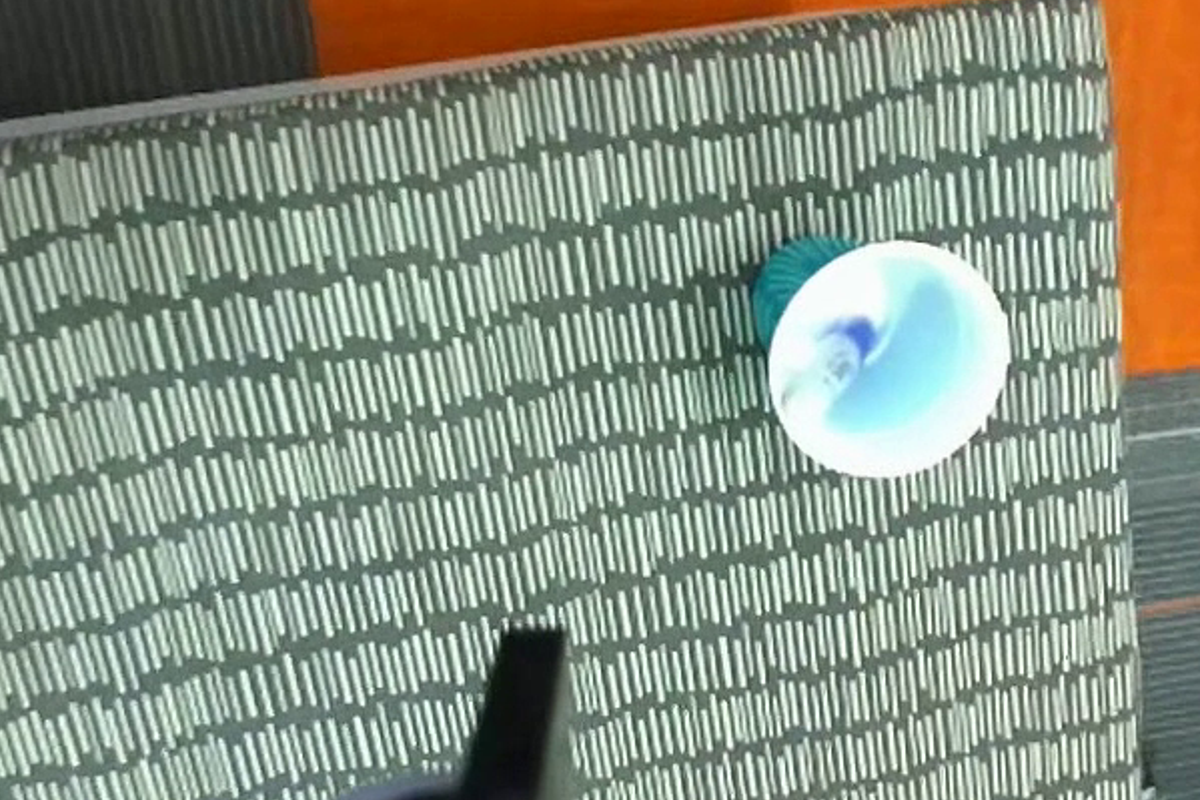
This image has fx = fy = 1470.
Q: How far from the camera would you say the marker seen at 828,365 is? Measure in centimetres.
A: ~62.3 centimetres.
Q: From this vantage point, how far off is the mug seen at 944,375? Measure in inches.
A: ~23.7 inches.
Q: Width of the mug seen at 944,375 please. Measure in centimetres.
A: ~9.6 centimetres.
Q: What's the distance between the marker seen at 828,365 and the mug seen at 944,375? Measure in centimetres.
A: ~5.0 centimetres.
